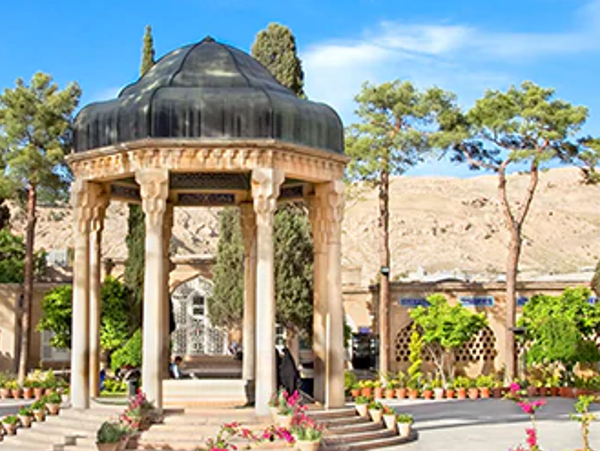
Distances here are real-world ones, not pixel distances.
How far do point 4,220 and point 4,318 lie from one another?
29.9 feet

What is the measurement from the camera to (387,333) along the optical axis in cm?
3284

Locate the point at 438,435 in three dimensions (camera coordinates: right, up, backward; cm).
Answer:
(265, -404, -1863)

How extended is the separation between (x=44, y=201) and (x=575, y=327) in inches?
716

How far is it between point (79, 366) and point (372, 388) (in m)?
12.1

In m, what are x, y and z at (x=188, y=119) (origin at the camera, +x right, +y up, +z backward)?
(-1.89, 1.80, -15.91)

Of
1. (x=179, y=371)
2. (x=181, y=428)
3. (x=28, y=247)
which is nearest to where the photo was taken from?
(x=181, y=428)

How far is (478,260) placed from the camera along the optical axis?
7820 cm

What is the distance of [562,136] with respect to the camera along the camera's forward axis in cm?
3163

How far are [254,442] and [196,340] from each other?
22.4m

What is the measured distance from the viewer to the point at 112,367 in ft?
96.1

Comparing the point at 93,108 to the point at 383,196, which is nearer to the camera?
the point at 93,108

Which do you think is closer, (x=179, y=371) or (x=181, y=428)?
(x=181, y=428)

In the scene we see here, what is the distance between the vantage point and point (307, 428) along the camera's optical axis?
603 inches

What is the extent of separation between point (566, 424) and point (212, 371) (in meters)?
8.00

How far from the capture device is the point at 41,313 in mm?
33176

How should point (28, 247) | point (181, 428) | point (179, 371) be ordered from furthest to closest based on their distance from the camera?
point (28, 247) > point (179, 371) > point (181, 428)

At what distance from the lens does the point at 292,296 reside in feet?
101

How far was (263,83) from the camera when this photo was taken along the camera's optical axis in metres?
17.4

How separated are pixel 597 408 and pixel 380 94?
1219 centimetres

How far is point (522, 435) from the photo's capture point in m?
18.9

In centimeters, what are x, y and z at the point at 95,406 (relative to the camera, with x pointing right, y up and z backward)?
(-382, -338, -1748)
